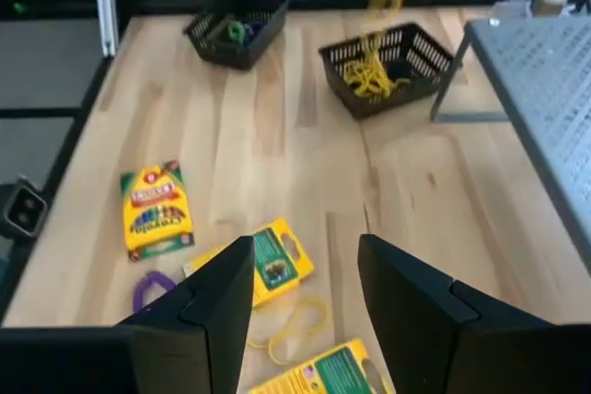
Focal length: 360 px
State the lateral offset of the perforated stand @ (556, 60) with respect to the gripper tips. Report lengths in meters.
0.239 m to the right
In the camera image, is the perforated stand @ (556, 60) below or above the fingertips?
above
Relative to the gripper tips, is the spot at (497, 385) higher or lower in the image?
lower
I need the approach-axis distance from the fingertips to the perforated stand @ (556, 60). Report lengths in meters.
0.246 m
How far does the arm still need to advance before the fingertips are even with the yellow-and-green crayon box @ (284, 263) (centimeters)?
21.2 cm
